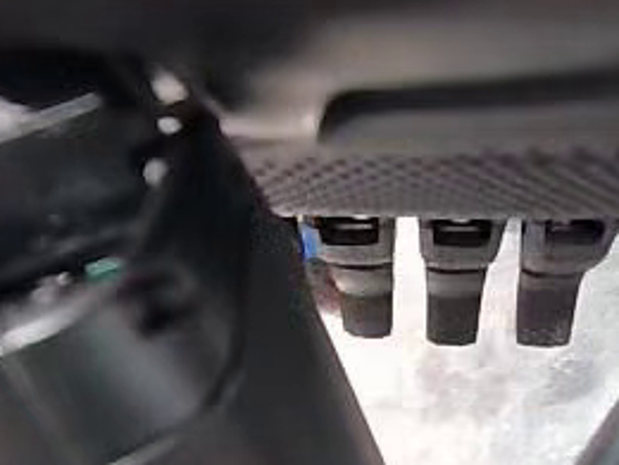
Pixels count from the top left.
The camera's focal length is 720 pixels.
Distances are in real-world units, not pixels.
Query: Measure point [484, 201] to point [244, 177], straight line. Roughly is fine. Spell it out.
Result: three centimetres
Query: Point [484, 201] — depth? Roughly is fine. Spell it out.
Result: eight centimetres
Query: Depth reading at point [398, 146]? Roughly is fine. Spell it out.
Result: seven centimetres
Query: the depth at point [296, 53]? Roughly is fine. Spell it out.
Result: six centimetres
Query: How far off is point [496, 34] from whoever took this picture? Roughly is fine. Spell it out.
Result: five centimetres
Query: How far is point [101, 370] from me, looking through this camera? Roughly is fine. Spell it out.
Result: five centimetres
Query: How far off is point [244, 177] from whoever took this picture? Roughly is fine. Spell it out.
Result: six centimetres
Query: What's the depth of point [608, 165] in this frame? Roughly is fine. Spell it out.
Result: seven centimetres
